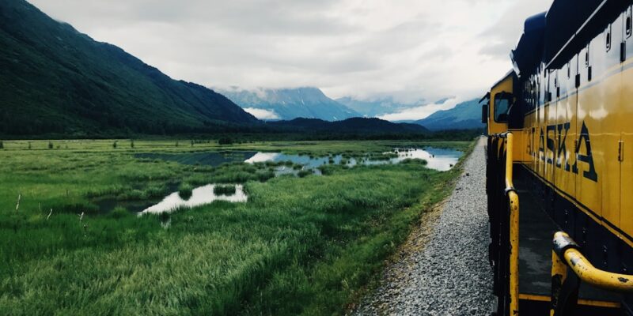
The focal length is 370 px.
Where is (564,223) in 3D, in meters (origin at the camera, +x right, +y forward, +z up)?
(4.02, 5.98, -1.07)

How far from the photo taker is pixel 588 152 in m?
4.51

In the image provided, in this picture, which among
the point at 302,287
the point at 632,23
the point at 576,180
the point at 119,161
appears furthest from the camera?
the point at 119,161

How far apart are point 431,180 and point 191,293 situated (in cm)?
2563

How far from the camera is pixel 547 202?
7551 millimetres

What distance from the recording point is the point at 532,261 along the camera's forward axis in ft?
17.7

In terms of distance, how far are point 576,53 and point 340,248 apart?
998 cm

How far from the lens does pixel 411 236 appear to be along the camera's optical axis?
13273 millimetres

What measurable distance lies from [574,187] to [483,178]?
67.5 feet

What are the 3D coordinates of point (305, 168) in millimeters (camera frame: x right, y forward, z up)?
(-1404, 45156, -1307)

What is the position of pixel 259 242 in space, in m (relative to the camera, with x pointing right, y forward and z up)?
(-2.09, 13.45, -3.10)

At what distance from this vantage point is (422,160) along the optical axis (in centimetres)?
5138

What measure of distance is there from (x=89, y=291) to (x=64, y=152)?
232ft

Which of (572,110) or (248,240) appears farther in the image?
(248,240)

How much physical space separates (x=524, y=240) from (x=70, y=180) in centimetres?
3442

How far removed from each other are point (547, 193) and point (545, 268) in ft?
9.71

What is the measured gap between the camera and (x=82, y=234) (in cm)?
1502

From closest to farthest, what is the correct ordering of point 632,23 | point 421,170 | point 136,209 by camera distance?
point 632,23 → point 136,209 → point 421,170

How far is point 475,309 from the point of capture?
7.05 m

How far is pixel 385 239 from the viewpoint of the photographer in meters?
13.1

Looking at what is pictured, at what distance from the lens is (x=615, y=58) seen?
379 cm

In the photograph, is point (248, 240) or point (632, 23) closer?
point (632, 23)

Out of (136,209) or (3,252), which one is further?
(136,209)
